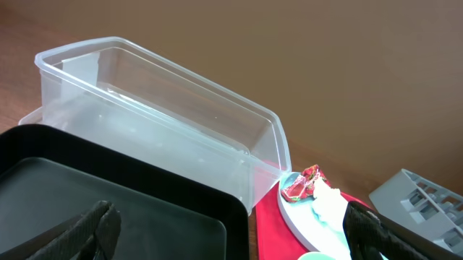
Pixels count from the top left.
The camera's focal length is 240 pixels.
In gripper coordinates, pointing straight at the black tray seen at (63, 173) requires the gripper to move down.
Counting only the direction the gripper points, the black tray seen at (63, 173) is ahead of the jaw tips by 141 millimetres.
